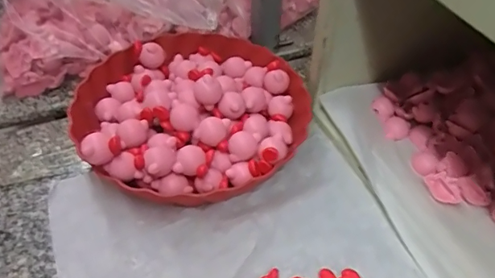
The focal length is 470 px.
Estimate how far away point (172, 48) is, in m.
0.47
